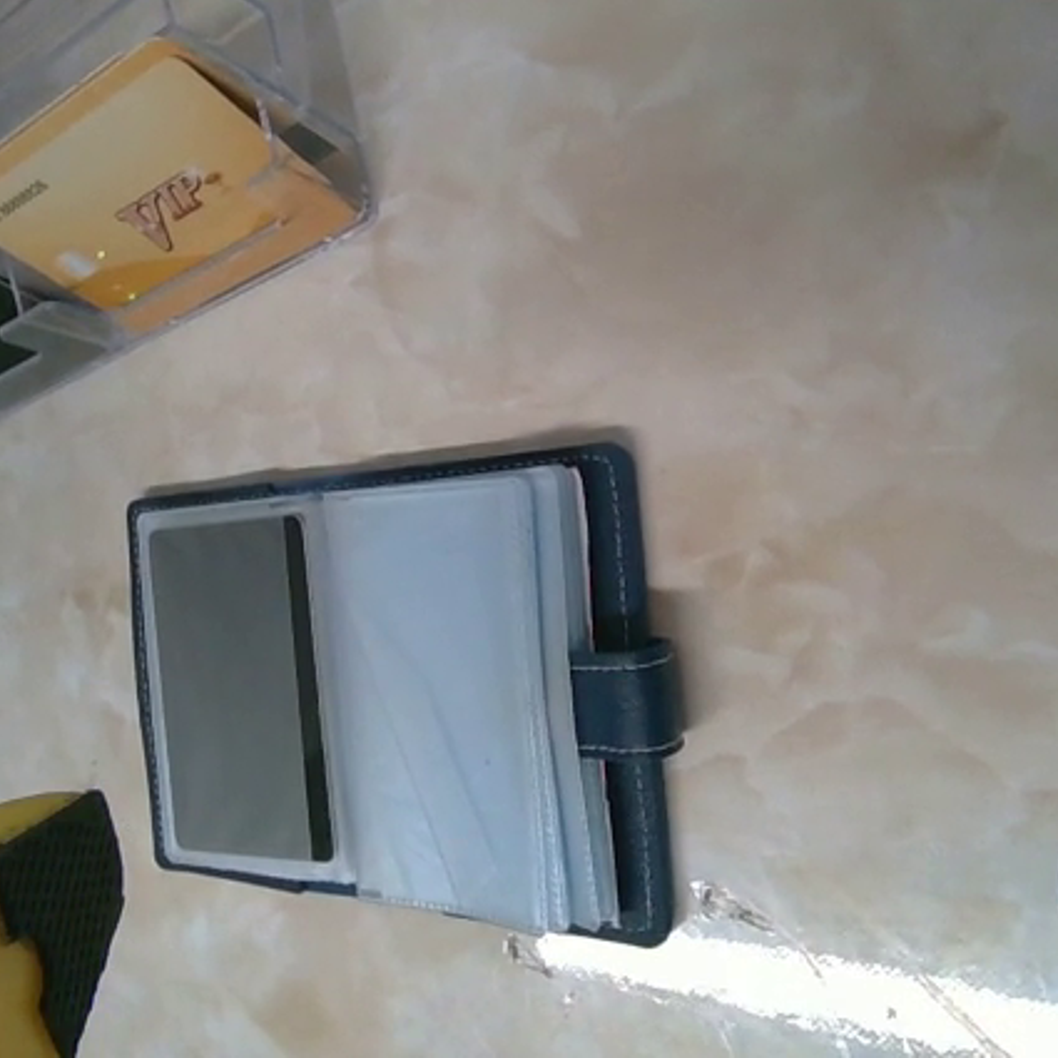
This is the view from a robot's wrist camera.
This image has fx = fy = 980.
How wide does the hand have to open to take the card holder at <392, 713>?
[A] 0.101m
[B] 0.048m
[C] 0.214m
A
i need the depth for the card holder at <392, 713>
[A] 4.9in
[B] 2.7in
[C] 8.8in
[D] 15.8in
C
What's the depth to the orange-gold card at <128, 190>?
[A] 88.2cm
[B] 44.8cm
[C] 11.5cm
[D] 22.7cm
D
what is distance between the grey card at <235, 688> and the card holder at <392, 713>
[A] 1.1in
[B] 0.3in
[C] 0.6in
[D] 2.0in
D
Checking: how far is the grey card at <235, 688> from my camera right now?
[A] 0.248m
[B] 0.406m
A
